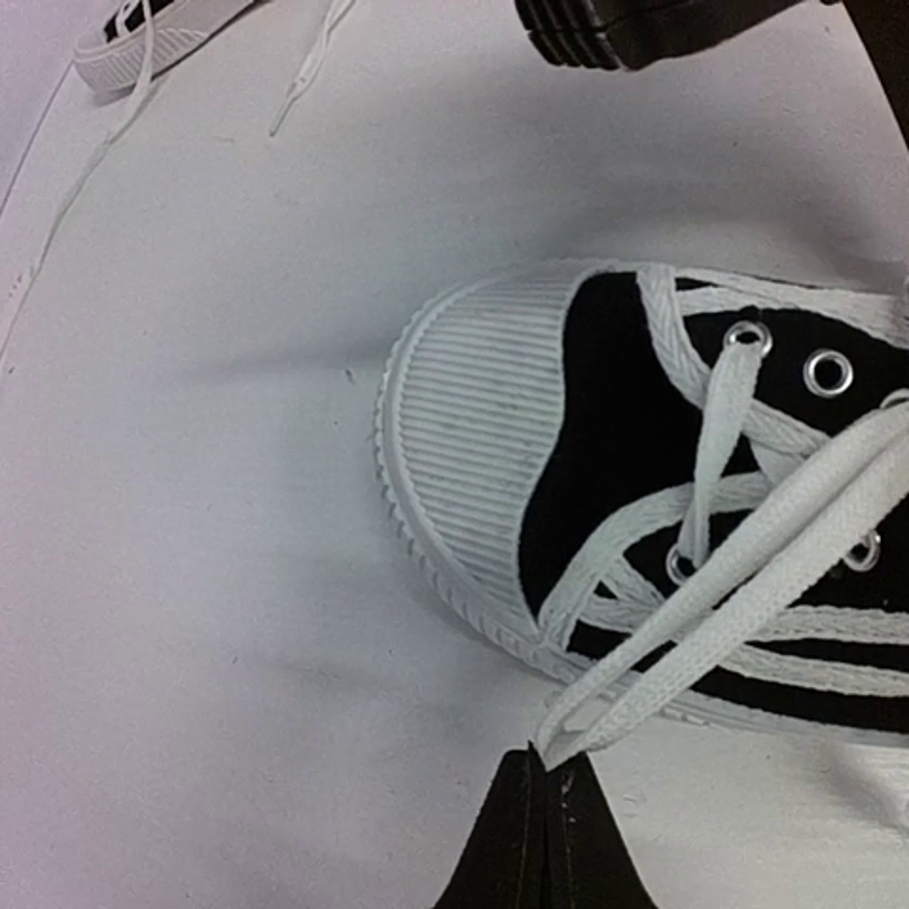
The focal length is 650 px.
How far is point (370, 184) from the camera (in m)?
0.206
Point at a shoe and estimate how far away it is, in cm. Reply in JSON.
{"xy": [819, 544], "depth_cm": 8.4}
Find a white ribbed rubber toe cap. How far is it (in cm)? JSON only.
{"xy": [468, 415], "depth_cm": 12.8}
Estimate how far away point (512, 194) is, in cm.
18.9
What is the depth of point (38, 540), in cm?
21.8
